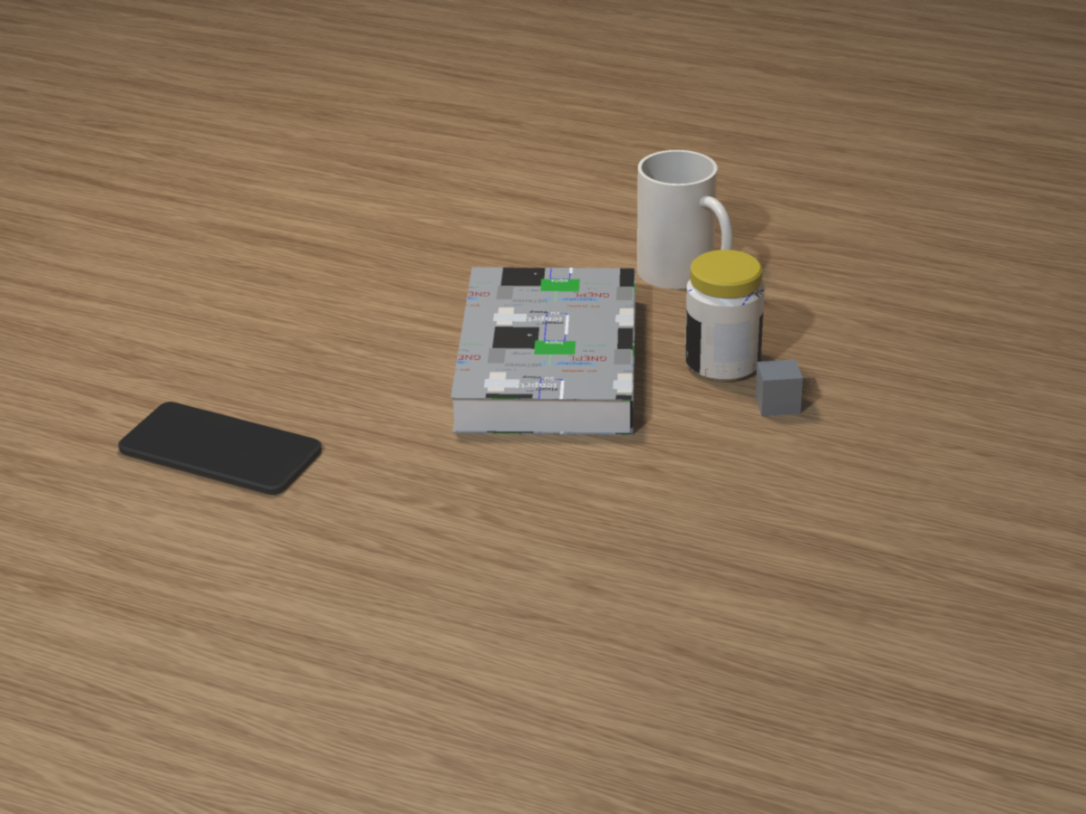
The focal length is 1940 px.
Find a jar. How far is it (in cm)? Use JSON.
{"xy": [724, 315], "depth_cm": 158.4}
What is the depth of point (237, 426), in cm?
156.9
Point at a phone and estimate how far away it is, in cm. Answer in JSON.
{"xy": [221, 448], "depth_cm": 154.4}
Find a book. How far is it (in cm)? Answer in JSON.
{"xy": [547, 352], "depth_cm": 160.6}
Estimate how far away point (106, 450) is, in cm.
155.8
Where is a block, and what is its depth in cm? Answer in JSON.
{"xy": [778, 387], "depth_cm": 156.8}
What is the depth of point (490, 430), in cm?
156.9
